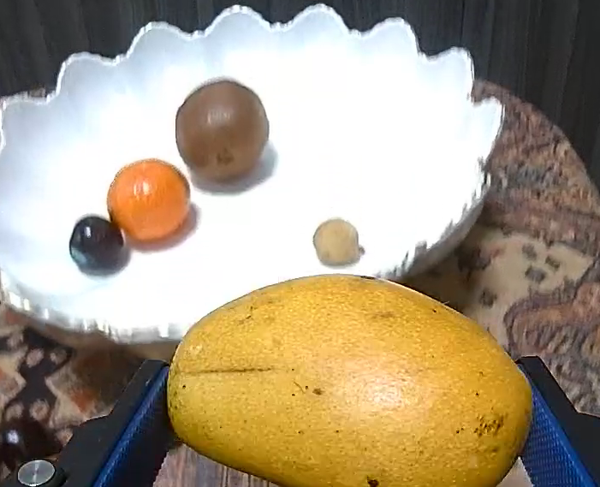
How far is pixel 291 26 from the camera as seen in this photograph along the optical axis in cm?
35.3

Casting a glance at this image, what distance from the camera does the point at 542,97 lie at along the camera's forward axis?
572 mm

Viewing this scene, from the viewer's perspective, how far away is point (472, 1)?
0.702 m

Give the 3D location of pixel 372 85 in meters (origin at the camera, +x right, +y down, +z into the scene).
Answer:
(0.046, -0.101, 0.324)

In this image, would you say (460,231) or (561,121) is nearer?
(460,231)

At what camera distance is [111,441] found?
0.087 metres

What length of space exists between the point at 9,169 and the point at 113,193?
0.238 feet

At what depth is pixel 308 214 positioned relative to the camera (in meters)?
0.283

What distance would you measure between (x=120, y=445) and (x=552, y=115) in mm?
601

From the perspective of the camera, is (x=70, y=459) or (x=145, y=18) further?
(x=145, y=18)

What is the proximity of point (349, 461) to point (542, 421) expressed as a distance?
0.038 meters

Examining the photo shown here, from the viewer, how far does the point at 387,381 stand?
8.8cm

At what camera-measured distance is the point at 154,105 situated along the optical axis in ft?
1.154

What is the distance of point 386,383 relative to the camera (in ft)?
0.290

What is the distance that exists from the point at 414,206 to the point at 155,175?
0.131m

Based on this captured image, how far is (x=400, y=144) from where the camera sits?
29.5 centimetres

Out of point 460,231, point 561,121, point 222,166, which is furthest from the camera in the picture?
point 561,121

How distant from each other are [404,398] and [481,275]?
0.173 meters

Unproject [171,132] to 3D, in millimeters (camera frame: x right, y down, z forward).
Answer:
(-88, -75, 348)

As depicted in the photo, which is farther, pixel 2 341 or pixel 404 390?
pixel 2 341

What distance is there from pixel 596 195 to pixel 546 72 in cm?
33.4

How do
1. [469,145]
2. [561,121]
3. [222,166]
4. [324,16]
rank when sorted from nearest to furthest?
[469,145] < [222,166] < [324,16] < [561,121]

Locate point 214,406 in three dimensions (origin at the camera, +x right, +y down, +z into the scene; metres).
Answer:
(-0.017, 0.032, 0.098)
